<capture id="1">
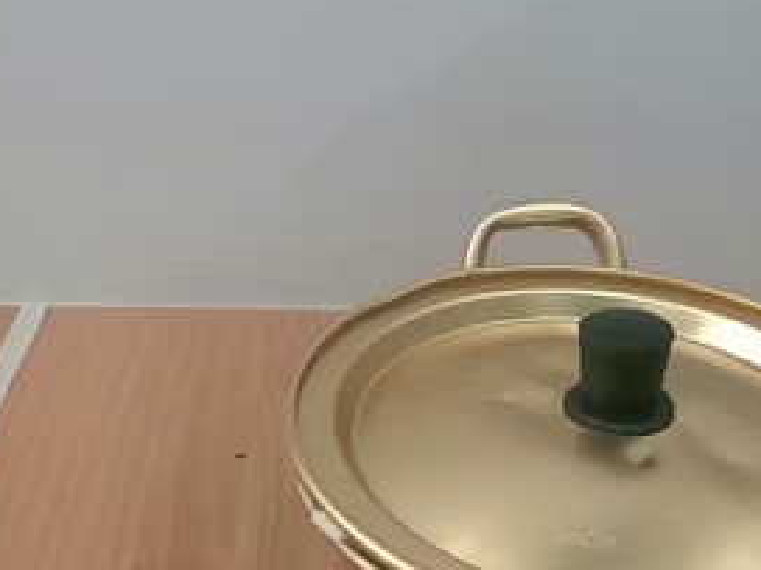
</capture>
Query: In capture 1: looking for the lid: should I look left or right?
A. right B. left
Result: A. right
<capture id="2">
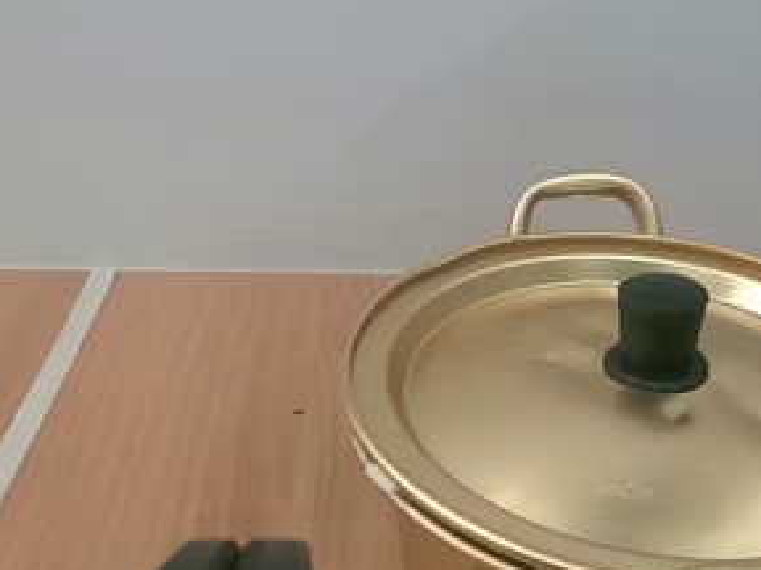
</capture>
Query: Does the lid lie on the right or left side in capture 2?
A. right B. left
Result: A. right
